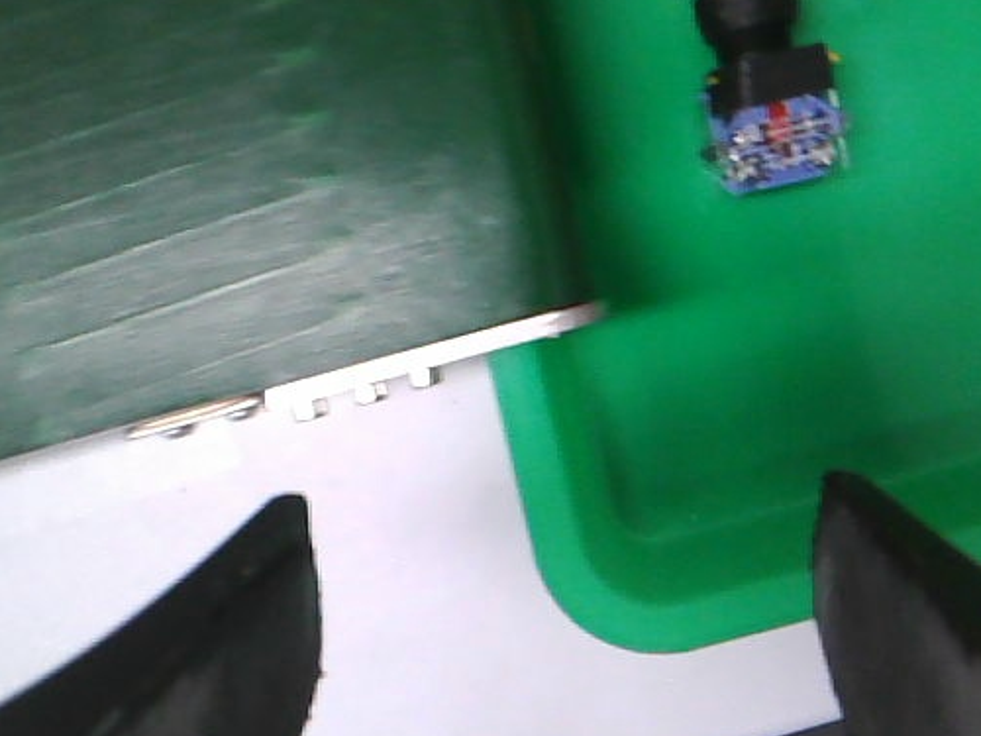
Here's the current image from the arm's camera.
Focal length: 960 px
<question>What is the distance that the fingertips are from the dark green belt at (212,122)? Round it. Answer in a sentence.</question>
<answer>Measured from the fingertips, the dark green belt at (212,122) is 0.15 metres away.</answer>
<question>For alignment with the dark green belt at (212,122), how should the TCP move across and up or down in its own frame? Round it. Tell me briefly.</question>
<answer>Go 0.08 metres left and 0.03 metres up.</answer>
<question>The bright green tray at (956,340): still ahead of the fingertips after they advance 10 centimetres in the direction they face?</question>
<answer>Yes</answer>
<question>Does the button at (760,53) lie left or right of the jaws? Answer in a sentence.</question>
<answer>To center on the button at (760,53), the arm must translate right.</answer>
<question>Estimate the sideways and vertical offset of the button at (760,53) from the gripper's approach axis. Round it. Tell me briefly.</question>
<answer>Move the gripper 0.06 metres right and 0.04 metres up.</answer>
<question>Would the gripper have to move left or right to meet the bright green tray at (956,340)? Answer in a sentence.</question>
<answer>To center on the bright green tray at (956,340), the arm must translate right.</answer>
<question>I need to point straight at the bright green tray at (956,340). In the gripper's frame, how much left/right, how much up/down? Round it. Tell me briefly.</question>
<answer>Move 0.12 metres right and 0.04 metres down.</answer>
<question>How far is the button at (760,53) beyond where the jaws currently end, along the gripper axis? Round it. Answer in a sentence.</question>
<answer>The fingertips would draw even with the button at (760,53) after a forward move of 0.18 metres.</answer>
